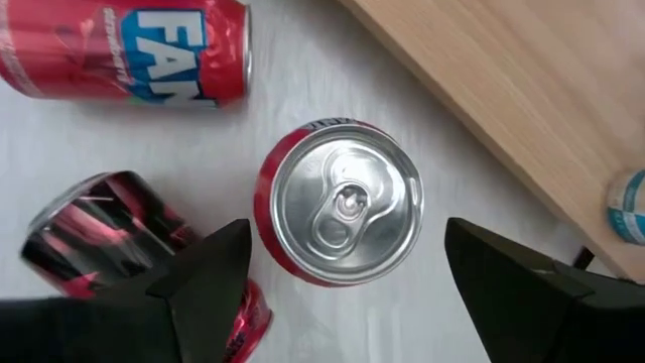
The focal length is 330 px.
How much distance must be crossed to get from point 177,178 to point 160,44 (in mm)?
95

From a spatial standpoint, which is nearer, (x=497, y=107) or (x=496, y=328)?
(x=496, y=328)

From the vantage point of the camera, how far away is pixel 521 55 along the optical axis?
0.224m

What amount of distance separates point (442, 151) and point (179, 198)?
19.9cm

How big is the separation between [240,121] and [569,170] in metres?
0.236

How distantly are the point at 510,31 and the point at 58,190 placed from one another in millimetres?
323

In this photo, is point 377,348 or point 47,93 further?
point 377,348

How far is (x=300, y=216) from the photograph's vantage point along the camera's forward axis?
0.391ft

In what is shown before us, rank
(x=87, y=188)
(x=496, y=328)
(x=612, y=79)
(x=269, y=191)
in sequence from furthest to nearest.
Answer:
(x=612, y=79) → (x=87, y=188) → (x=269, y=191) → (x=496, y=328)

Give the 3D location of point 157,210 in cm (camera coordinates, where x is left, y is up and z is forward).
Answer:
(8.7, -1.6, 17.3)

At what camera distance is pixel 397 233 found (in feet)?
0.410

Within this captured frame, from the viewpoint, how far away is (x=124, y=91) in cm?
17.2

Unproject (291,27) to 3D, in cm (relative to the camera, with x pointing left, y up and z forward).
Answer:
(2.2, 11.3, 24.1)

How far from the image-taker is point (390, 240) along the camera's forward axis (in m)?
0.124

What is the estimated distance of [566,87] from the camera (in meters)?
0.229

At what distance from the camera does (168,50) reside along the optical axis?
16.4 cm

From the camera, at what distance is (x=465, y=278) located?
0.095 metres
